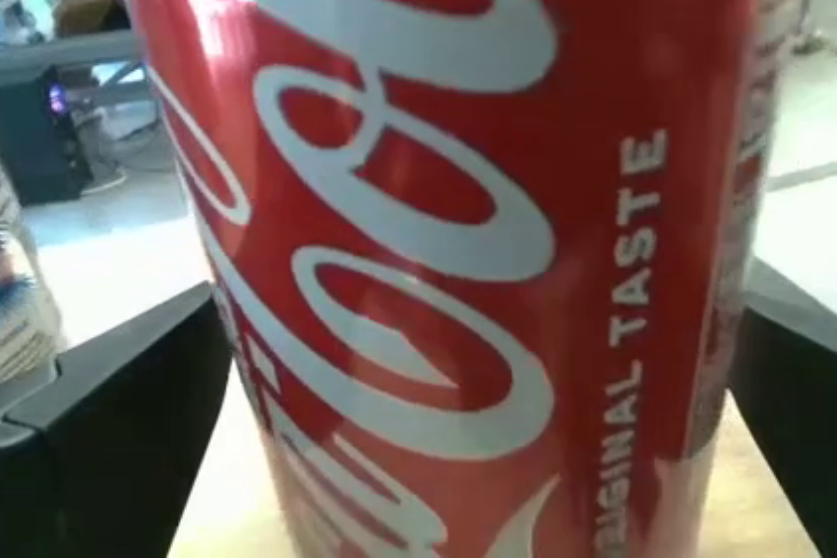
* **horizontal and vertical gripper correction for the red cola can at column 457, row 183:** 0.8 cm left / 3.8 cm up
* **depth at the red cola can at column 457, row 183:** 5.4 cm
